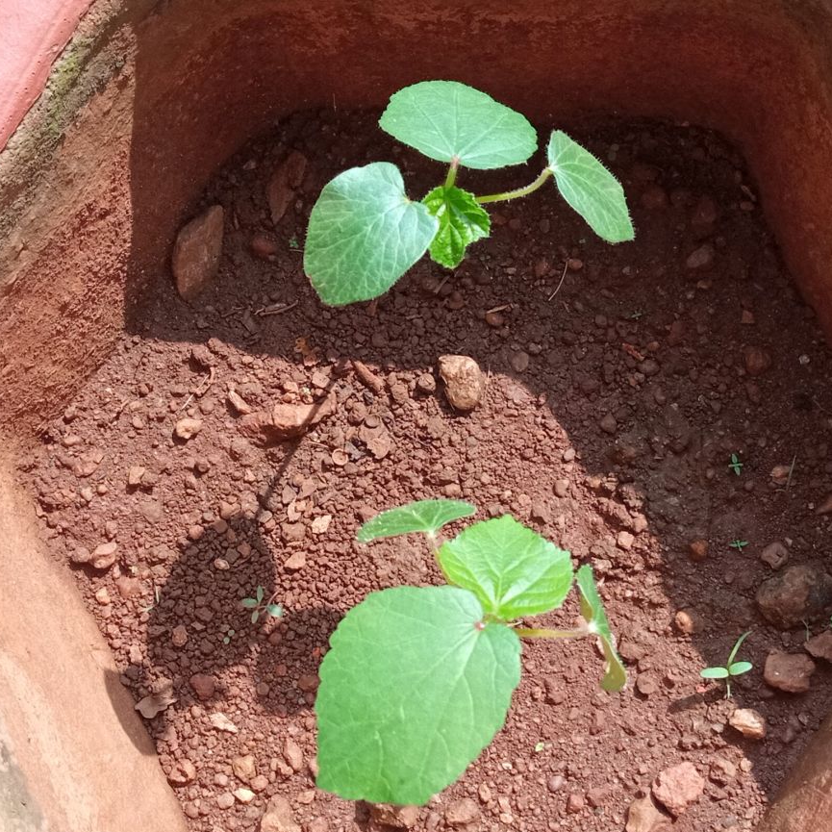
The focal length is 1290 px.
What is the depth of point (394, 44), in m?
0.403
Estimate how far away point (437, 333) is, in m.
0.426
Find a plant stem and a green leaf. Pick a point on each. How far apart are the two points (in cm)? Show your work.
Plant stem: pixel (517, 190), depth: about 38.1 cm
Green leaf: pixel (410, 693), depth: about 30.1 cm
Offset in the image plane: about 13.6 cm
Depth offset = 38.1 - 30.1 = 8.0 cm
Total distance = sqrt(offset in the image plane^2 + depth offset^2) = sqrt(13.6^2 + 8.0^2) = 15.8 cm
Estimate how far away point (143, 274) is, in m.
0.421
